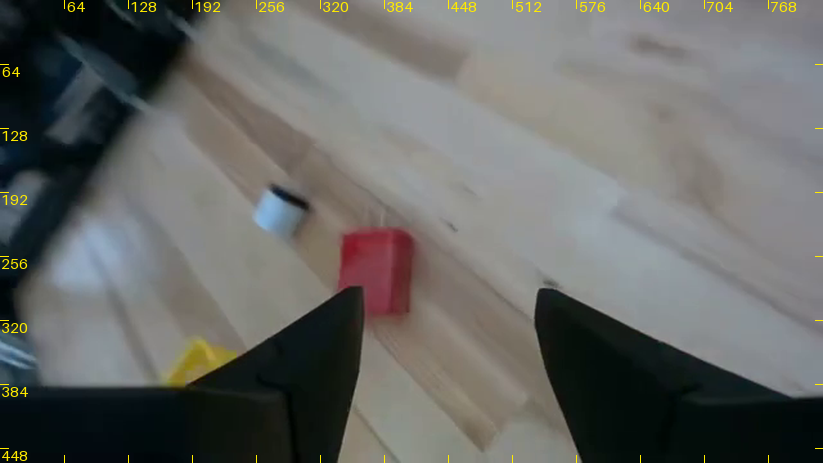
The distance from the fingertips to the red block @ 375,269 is 16.3 centimeters.
